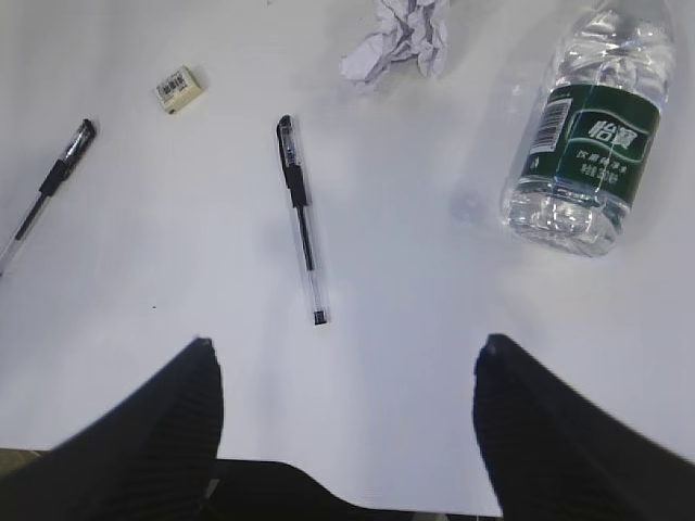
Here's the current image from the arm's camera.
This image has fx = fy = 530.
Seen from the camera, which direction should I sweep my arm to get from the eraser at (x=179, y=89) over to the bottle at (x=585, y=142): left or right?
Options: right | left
right

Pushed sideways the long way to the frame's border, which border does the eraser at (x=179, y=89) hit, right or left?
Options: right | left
right

